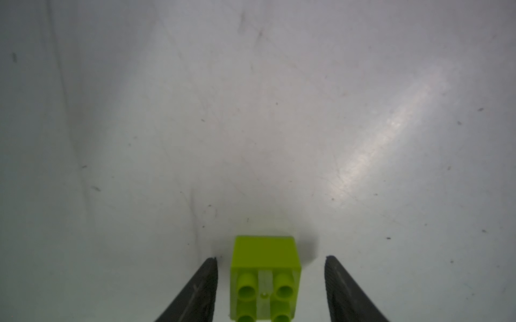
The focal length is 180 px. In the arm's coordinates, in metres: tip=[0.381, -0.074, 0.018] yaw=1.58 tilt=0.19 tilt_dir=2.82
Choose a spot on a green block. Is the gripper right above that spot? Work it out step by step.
Green block: pixel (266, 265)
Where the gripper would land: (267, 264)
Offset right in the image ≈ -0.001 m
Offset up in the image ≈ 0.017 m
Image right, in the arm's axes = (cos(yaw), sin(yaw)) = (cos(1.58), sin(1.58)) = (-0.009, 1.000)
Image up, in the arm's axes = (-sin(yaw), cos(yaw)) = (-1.000, -0.009)
Move = offset right × image right + offset up × image up = -0.001 × (-0.009, 1.000) + 0.017 × (-1.000, -0.009) = (-0.017, -0.001) m
Goal = tip + move = (0.381, -0.074) + (-0.017, -0.001) = (0.364, -0.075) m
Distance to move = √((-0.017)² + (-0.001)²) = 0.017 m
Lined up (within 0.02 m)? 0.017 < 0.02, so yes
